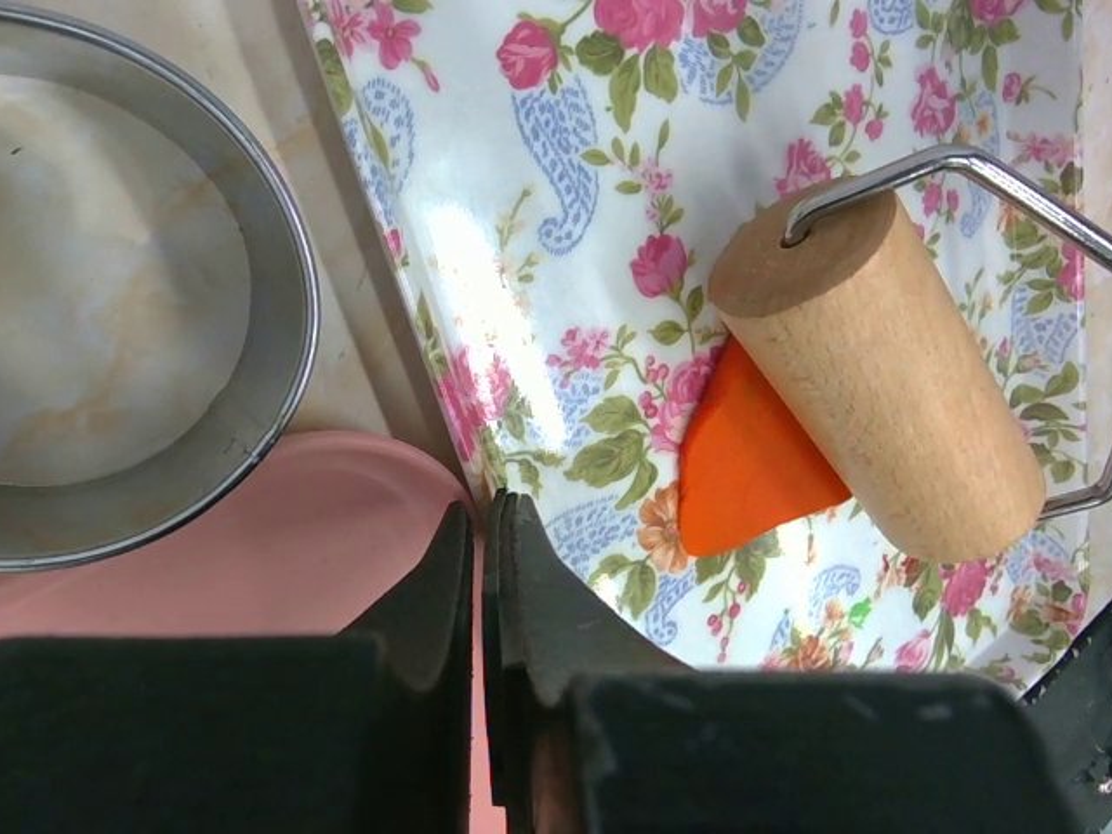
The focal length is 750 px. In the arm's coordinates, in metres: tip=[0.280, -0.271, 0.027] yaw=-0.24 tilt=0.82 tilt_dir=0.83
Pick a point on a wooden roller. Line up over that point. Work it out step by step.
Wooden roller: pixel (845, 322)
Going straight down, the gripper lands at: (465, 498)
Offset right in the picture ≈ 0.064 m
Offset up in the picture ≈ 0.038 m
Picture right, in the arm's axes = (cos(yaw), sin(yaw)) = (cos(-0.24), sin(-0.24)) = (0.971, -0.238)
Picture up, in the arm's axes = (-sin(yaw), cos(yaw)) = (0.238, 0.971)
Move = offset right × picture right + offset up × picture up = 0.064 × (0.971, -0.238) + 0.038 × (0.238, 0.971) = (0.071, 0.022) m
Target = tip + move = (0.280, -0.271) + (0.071, 0.022) = (0.351, -0.249) m
Length of the move = √(0.071² + 0.022²) = 0.074 m
Lined up before the move (within 0.02 m)? 0.074 ≥ 0.02, so no
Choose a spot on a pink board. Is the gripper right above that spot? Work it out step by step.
Pink board: pixel (308, 542)
Going straight down, the gripper lands at: (465, 498)
Offset right in the picture ≈ -0.033 m
Offset up in the picture ≈ -0.005 m
Picture right, in the arm's axes = (cos(yaw), sin(yaw)) = (cos(-0.24), sin(-0.24)) = (0.971, -0.238)
Picture up, in the arm's axes = (-sin(yaw), cos(yaw)) = (0.238, 0.971)
Move = offset right × picture right + offset up × picture up = -0.033 × (0.971, -0.238) + (-0.005) × (0.238, 0.971) = (-0.033, 0.003) m
Target = tip + move = (0.280, -0.271) + (-0.033, 0.003) = (0.247, -0.268) m
Length of the move = √((-0.033)² + 0.003²) = 0.033 m
Lined up (within 0.02 m)? 0.033 ≥ 0.02, so no
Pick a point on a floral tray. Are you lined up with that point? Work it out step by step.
Floral tray: pixel (579, 131)
Going straight down, the gripper lands at: (465, 498)
Offset right in the picture ≈ 0.027 m
Offset up in the picture ≈ 0.077 m
Picture right, in the arm's axes = (cos(yaw), sin(yaw)) = (cos(-0.24), sin(-0.24)) = (0.971, -0.238)
Picture up, in the arm's axes = (-sin(yaw), cos(yaw)) = (0.238, 0.971)
Move = offset right × picture right + offset up × picture up = 0.027 × (0.971, -0.238) + 0.077 × (0.238, 0.971) = (0.045, 0.068) m
Target = tip + move = (0.280, -0.271) + (0.045, 0.068) = (0.325, -0.203) m
Length of the move = √(0.045² + 0.068²) = 0.082 m
Lined up (within 0.02 m)? 0.082 ≥ 0.02, so no
